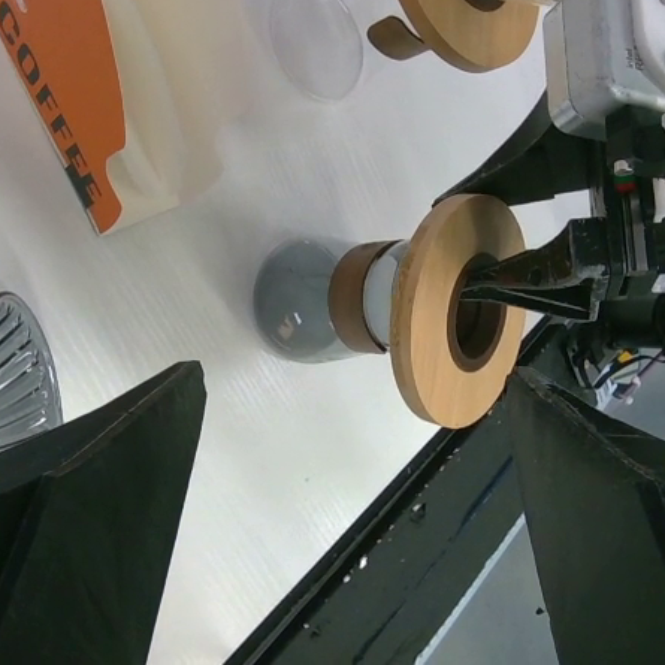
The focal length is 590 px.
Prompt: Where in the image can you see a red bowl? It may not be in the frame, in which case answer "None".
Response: None

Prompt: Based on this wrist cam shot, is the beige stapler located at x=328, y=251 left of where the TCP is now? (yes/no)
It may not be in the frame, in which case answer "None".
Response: None

